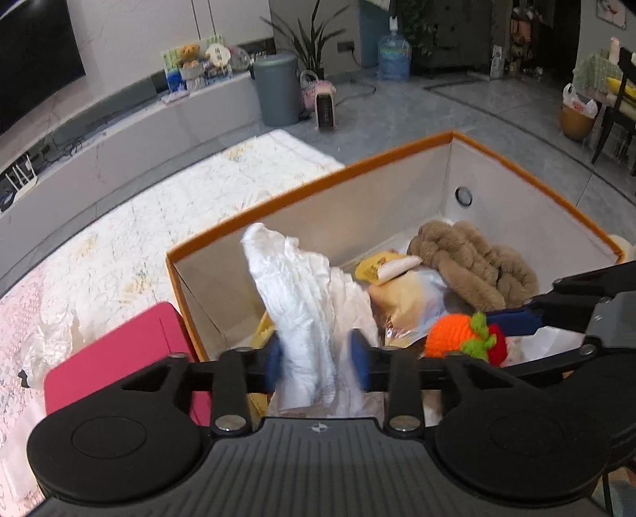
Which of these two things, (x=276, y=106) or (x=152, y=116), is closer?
(x=152, y=116)

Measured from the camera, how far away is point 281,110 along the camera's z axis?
1.398 m

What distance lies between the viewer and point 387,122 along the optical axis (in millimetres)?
1413

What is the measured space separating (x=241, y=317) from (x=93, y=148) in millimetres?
1477

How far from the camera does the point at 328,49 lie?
1698 mm

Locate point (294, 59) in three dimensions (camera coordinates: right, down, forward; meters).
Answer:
(-0.125, -1.050, 1.220)

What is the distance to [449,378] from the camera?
80 mm

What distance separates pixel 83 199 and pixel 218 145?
0.807 metres

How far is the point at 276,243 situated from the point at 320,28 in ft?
6.256

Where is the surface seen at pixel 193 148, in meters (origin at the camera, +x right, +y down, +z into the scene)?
(-0.691, -0.657, 1.430)

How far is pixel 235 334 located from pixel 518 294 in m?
0.249

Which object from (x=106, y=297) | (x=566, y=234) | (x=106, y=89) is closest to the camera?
(x=566, y=234)

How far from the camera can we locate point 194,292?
7.90 inches

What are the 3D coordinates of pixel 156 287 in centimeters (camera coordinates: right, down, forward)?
(-18.6, 2.2, 30.2)

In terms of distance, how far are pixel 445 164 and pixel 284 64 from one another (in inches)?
51.99

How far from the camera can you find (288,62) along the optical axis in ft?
3.955

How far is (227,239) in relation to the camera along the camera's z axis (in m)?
0.190

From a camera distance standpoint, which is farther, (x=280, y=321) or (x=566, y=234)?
(x=566, y=234)

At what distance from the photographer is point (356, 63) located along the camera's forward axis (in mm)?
1894

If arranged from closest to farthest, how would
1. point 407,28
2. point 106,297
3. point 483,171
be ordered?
point 483,171 → point 106,297 → point 407,28

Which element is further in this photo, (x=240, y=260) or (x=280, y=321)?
(x=240, y=260)

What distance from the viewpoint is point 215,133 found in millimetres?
1443

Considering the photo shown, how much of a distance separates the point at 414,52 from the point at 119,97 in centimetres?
217.1
